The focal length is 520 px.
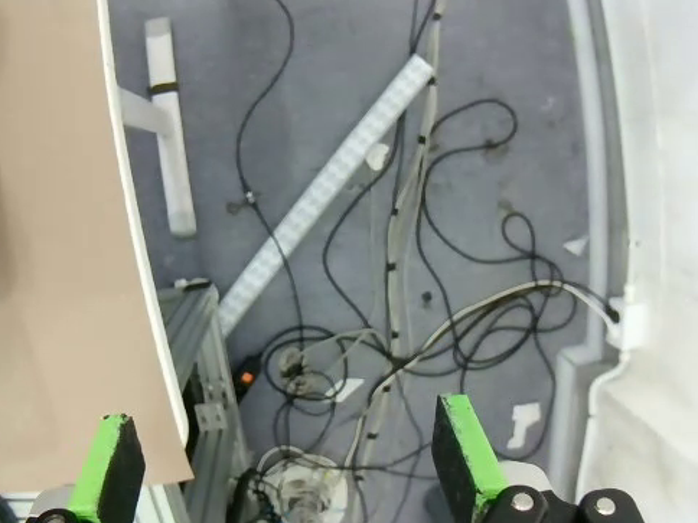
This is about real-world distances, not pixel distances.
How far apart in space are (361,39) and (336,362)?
79.1 centimetres

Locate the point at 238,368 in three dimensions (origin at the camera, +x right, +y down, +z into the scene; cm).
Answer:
(-27.4, 26.6, 127.3)

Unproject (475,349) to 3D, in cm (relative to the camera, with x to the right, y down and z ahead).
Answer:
(33.2, 22.7, 133.6)

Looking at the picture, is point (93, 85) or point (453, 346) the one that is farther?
point (453, 346)

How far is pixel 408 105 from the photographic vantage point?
121.3cm

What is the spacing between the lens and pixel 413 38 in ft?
3.888

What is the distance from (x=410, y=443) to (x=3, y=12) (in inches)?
52.52

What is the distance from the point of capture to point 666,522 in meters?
0.951

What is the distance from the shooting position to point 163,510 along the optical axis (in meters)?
0.523

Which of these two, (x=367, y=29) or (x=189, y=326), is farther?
(x=367, y=29)

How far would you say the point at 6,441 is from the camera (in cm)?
34.6

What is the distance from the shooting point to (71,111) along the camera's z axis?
310 millimetres

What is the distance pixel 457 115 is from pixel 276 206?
1.615 ft

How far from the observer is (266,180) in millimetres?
1213

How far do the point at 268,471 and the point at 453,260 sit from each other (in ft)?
2.411

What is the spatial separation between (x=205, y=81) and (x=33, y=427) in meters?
0.979

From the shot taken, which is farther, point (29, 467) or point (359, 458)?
point (359, 458)

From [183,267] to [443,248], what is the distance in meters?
0.634

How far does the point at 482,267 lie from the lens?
130.4cm

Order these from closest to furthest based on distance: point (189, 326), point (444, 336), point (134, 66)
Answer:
1. point (189, 326)
2. point (134, 66)
3. point (444, 336)

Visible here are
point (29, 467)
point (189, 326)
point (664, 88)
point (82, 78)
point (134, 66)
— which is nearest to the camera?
point (82, 78)

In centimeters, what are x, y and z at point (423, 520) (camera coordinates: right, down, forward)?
(23.0, 76.5, 141.9)

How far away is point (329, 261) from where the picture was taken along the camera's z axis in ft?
4.128
